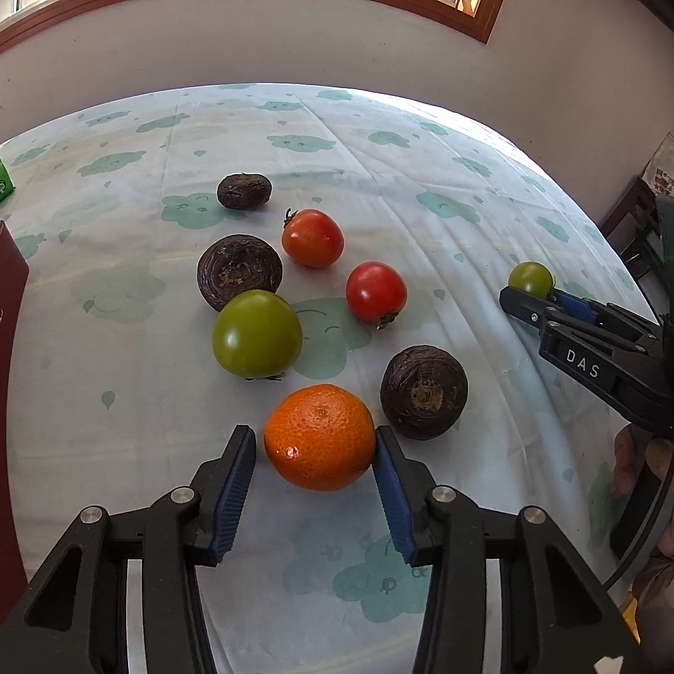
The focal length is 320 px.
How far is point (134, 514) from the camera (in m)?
0.07
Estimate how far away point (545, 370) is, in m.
0.17
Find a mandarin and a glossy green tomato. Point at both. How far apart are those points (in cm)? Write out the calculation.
Mandarin: pixel (320, 436), depth ≈ 10.1 cm
Glossy green tomato: pixel (256, 333), depth ≈ 11.7 cm
Gap in the image plane ≈ 4.1 cm
Depth gap = 11.7 - 10.1 = 1.6 cm
Straight-line distance = sqrt(gap in the image plane^2 + depth gap^2) = sqrt(4.1^2 + 1.6^2) = 4.4 cm
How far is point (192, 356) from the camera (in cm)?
14.2
